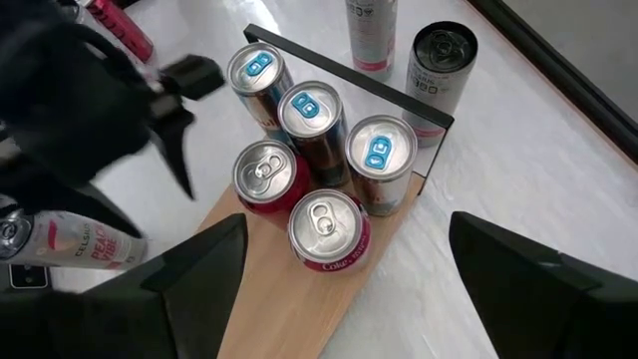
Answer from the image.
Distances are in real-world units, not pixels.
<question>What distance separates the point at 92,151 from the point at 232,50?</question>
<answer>~394 millimetres</answer>
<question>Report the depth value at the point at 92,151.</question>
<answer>~187 millimetres</answer>
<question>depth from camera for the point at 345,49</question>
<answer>~490 millimetres</answer>
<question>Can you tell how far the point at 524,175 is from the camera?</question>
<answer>~383 millimetres</answer>
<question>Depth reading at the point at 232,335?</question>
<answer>~342 millimetres</answer>
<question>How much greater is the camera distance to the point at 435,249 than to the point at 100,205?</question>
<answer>~153 millimetres</answer>
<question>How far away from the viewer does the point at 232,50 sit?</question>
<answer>~530 millimetres</answer>
